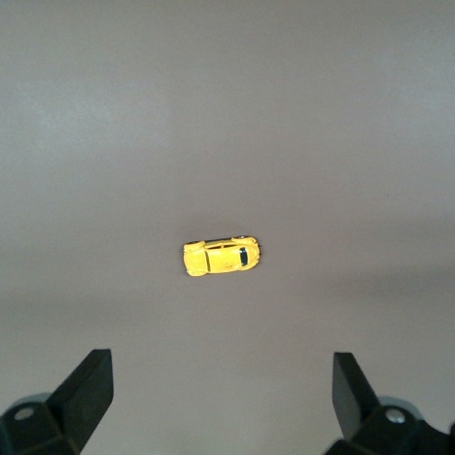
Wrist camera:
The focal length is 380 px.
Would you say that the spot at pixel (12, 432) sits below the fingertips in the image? yes
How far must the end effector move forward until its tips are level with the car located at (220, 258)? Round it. about 35 centimeters
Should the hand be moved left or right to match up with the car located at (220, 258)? left
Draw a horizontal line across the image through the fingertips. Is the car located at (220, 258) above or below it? above
